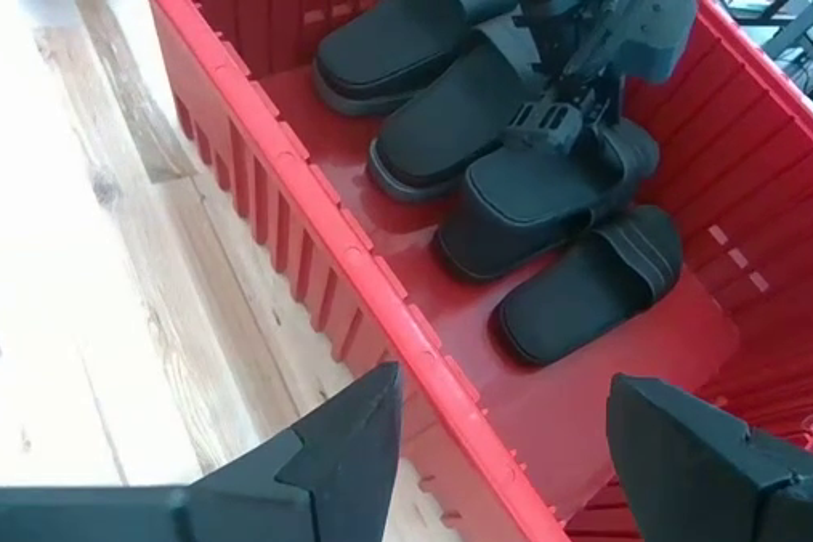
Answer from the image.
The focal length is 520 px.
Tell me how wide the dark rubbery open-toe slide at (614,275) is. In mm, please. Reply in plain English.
I'd put it at 87 millimeters.
